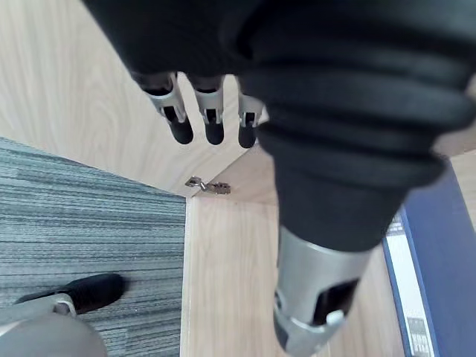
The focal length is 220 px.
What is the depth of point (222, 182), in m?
0.464
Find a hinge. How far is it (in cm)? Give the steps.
Location: (220, 187)
Endpoints: (187, 181), (230, 190)
Apparent size = sqrt((230 - 187)^2 + (190 - 181)^2) = 44 px
Real size: about 9.9 cm
Distance = focal length * real size / apparent size = 220 * 9.9 / 44 = 49.5 cm
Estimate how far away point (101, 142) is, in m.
0.382
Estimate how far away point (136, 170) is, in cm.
47.6
